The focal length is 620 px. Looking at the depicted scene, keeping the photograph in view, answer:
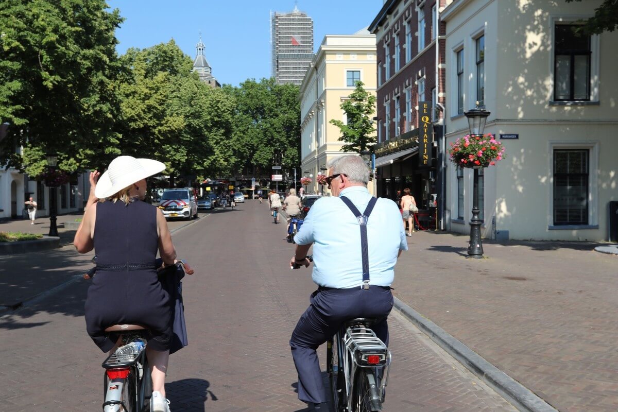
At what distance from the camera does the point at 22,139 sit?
1634 centimetres

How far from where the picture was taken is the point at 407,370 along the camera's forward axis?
5.71 meters

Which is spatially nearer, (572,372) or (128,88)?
(572,372)

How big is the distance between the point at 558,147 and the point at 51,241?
15.8 meters

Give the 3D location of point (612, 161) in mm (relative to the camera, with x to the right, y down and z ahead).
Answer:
(9393, -1365, 19203)

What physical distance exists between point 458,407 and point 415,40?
1027 inches

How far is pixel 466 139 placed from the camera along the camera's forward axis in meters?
14.4

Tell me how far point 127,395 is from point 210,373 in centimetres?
225

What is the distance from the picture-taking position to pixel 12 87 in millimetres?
14141

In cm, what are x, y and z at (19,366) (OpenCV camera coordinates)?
(-269, 149, 577)

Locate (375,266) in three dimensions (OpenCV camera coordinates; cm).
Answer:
(38, 35, 355)

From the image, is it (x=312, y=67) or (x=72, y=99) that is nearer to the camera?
(x=72, y=99)

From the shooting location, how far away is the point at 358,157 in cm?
382

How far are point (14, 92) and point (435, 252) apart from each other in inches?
431

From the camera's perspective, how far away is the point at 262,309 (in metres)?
8.65

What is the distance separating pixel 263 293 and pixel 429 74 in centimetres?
1868

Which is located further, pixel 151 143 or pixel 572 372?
pixel 151 143

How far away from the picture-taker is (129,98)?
110 feet

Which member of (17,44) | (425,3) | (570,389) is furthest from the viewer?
(425,3)

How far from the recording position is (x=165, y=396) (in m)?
3.79

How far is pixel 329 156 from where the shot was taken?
194ft

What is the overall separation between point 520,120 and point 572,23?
3317mm

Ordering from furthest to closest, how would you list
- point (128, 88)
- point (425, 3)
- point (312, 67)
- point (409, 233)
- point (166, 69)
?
point (312, 67) > point (166, 69) > point (128, 88) > point (425, 3) > point (409, 233)
